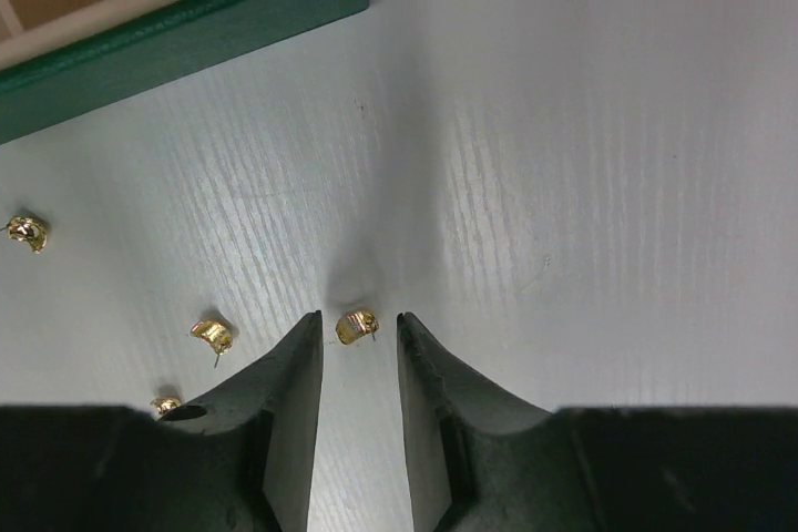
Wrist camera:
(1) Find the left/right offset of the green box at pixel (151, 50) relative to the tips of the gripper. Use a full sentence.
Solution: The off-center distance of the green box from the gripper centerline is 40 mm to the left.
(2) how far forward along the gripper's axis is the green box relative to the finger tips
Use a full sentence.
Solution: The axial distance from the jaws to the green box is 10 mm.
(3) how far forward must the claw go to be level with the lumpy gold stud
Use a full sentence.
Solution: Along where the gripper points, the separation between its tips and the lumpy gold stud is 6 mm.
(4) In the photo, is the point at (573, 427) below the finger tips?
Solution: Yes.
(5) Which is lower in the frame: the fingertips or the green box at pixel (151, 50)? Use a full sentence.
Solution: In the frame, the fingertips appear lower than the green box at pixel (151, 50).
